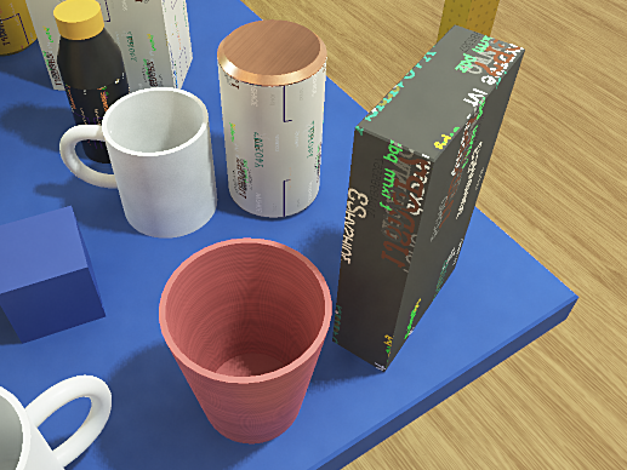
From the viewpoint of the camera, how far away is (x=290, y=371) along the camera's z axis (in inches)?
11.16

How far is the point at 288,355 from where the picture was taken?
375mm

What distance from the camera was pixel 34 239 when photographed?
1.236 feet

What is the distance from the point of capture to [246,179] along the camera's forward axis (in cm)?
43.4

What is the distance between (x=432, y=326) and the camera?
1.344ft

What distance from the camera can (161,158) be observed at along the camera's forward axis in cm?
39.1

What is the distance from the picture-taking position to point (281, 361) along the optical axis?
0.384m

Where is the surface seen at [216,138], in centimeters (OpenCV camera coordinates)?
(-7.7, -7.6, 51.4)

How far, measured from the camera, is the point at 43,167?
19.17 inches

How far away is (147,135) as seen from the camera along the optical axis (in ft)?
1.488

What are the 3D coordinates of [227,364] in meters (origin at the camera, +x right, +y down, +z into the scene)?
(-0.051, 0.075, 0.383)

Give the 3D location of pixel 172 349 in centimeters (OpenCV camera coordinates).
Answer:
(-6.2, 5.0, 28.8)

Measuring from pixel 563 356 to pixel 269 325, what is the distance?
44.71 inches

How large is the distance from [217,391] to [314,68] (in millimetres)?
192
